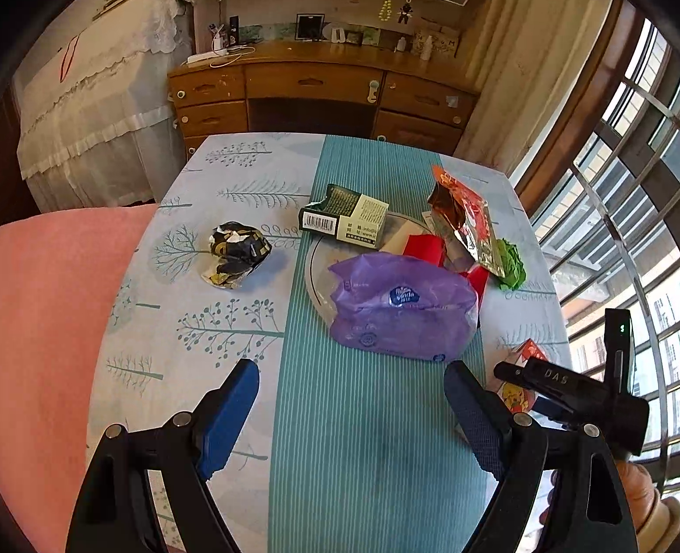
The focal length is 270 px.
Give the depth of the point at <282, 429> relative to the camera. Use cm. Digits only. 22.2
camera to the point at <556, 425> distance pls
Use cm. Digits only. 22.8
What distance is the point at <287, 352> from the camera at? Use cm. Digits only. 26.4
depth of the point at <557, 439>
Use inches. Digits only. 2.2
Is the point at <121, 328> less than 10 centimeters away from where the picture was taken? No
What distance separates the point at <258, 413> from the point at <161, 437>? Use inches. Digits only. 7.4
